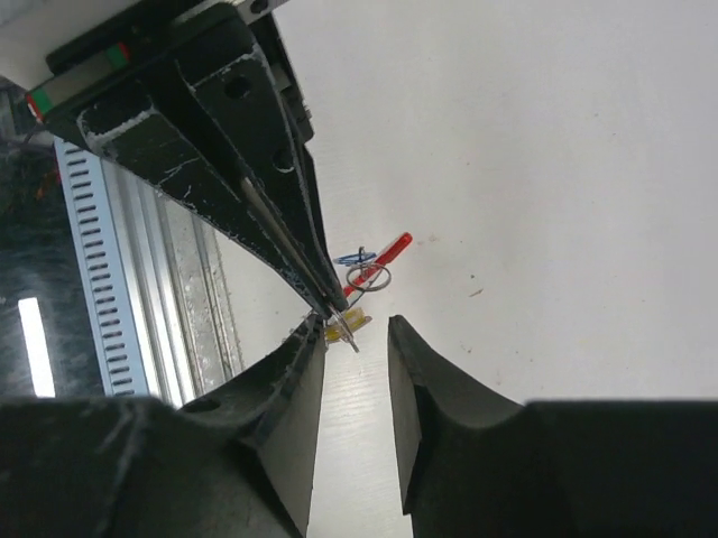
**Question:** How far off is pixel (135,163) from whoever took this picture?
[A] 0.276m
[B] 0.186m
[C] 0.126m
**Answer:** C

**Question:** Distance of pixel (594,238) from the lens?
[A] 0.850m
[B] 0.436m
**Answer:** B

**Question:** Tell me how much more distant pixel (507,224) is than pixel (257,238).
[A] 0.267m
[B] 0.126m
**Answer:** A

